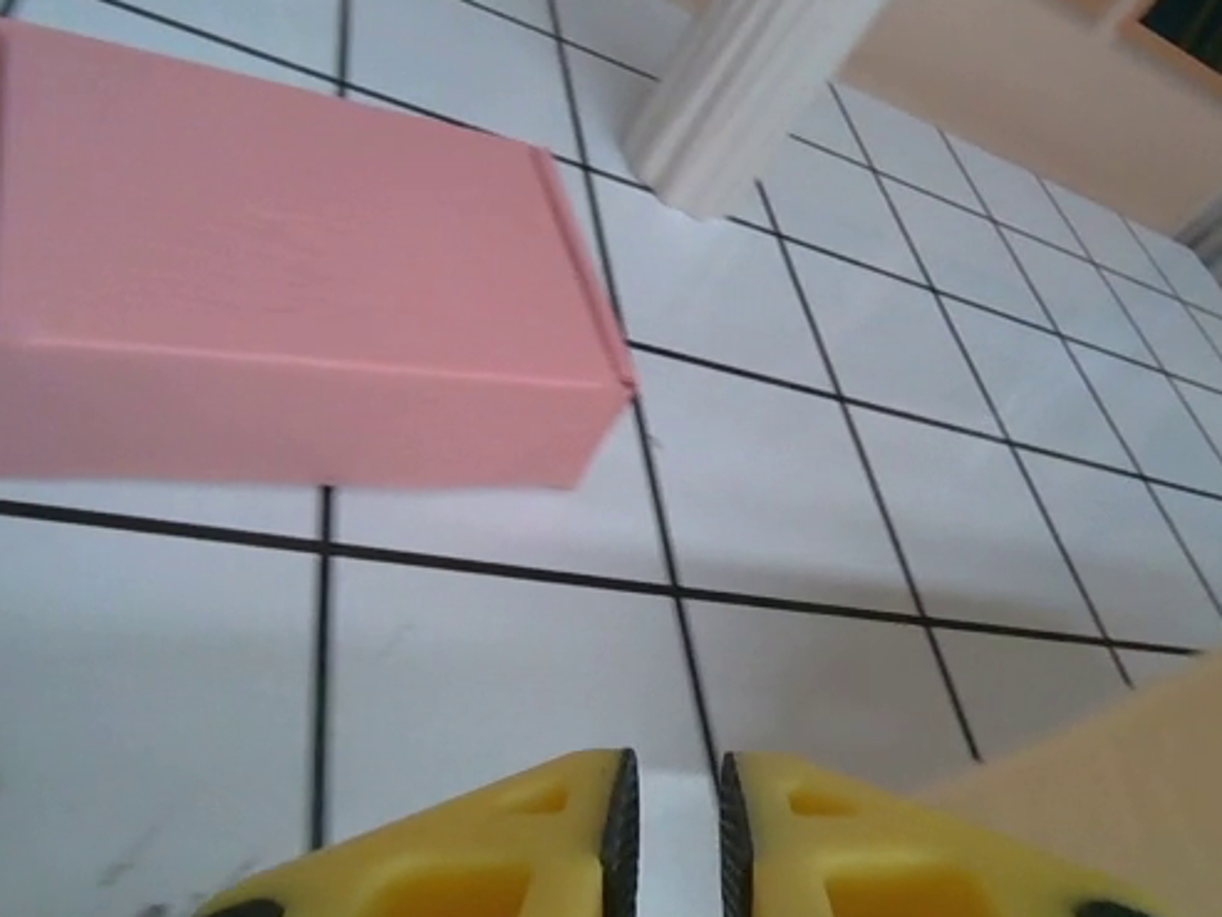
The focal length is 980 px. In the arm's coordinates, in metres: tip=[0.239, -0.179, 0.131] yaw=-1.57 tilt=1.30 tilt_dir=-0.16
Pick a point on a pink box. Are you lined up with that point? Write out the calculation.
Pink box: at (254, 286)
Spot straight below the gripper: below the image
Gap right in the image ≈ -0.063 m
Gap up in the image ≈ 0.136 m
Image right, in the arm's axes = (cos(yaw), sin(yaw)) = (cos(-1.57), sin(-1.57)) = (0.001, -1.000)
Image up, in the arm's axes = (-sin(yaw), cos(yaw)) = (1.000, 0.001)
Move = gap right * image right + gap up * image up = -0.063 * (0.001, -1.000) + 0.136 * (1.000, 0.001) = (0.136, 0.063) m
Target = tip + move = (0.239, -0.179) + (0.136, 0.063) = (0.375, -0.116) m
Length of the move = sqrt(0.136^2 + 0.063^2) = 0.150 m
Lined up (within 0.02 m)? 0.150 >= 0.02, so no
